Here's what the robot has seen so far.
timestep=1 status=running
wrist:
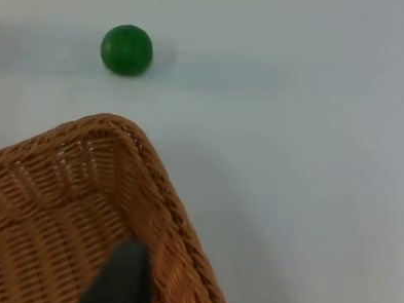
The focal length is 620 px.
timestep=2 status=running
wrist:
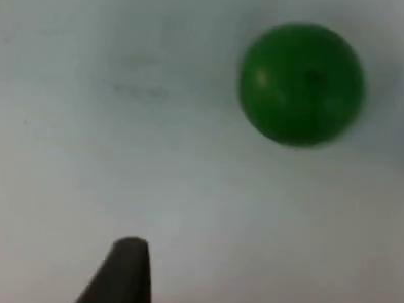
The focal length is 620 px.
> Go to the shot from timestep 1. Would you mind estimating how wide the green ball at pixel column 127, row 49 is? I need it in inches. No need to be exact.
2in
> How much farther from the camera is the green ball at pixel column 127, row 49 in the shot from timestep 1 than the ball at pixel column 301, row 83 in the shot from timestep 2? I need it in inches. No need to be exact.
12in
